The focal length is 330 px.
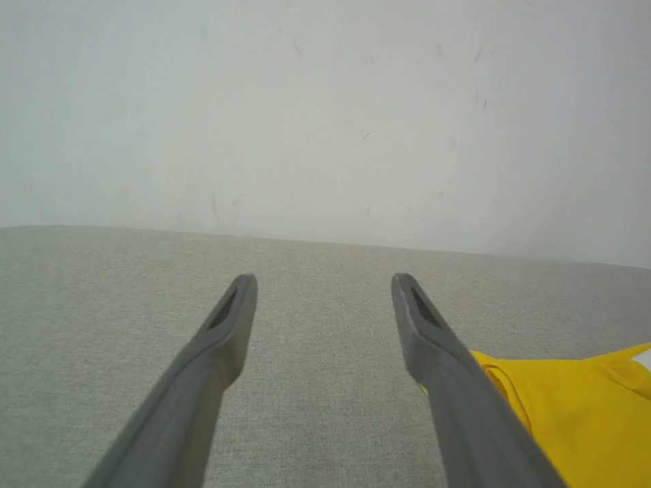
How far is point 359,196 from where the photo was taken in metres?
0.586

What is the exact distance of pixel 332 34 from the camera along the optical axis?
470mm

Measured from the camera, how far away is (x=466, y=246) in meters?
0.648

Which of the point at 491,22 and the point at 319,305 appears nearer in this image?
the point at 319,305

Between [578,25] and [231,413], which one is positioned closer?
[231,413]

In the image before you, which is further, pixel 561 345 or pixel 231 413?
pixel 561 345

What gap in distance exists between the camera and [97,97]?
19.24 inches

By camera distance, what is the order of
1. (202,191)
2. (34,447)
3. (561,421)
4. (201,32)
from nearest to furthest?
(34,447), (561,421), (201,32), (202,191)

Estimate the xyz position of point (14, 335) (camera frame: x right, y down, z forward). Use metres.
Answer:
(-0.231, 0.068, 0.241)

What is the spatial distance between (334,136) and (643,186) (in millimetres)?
615

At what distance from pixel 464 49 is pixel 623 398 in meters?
0.481

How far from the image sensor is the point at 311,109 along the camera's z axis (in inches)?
20.28

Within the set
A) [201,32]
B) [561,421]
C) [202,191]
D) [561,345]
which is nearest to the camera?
[561,421]

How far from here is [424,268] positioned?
1.315 ft

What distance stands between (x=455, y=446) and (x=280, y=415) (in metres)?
0.164

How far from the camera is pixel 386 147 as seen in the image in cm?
54.9

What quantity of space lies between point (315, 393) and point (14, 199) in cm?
63.3

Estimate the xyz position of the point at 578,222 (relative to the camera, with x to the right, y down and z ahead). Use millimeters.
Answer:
(505, -43, 637)

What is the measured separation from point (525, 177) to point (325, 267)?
0.446m

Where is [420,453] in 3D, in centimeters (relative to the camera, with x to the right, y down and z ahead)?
(5.7, 12.6, 19.0)

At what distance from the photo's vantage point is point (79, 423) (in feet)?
0.607

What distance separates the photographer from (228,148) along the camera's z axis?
1.754ft

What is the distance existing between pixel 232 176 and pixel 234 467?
18.11 inches
